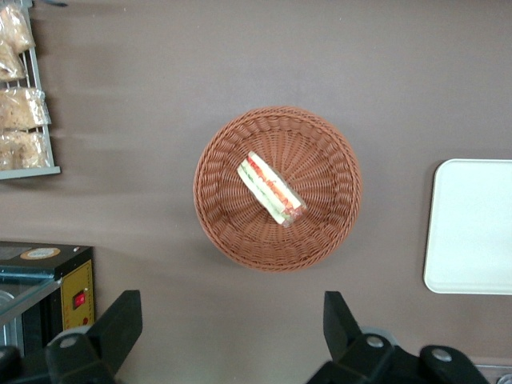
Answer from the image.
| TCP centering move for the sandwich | 3.7 centimeters right; 0.8 centimeters up |
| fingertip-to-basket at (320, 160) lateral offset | 12.9 centimeters right |
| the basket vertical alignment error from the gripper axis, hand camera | 4.9 centimeters up |
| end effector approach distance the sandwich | 34.0 centimeters |
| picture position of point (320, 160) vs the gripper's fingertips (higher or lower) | higher |
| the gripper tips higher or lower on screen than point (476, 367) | higher |
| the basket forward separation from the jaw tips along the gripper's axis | 42.2 centimeters |
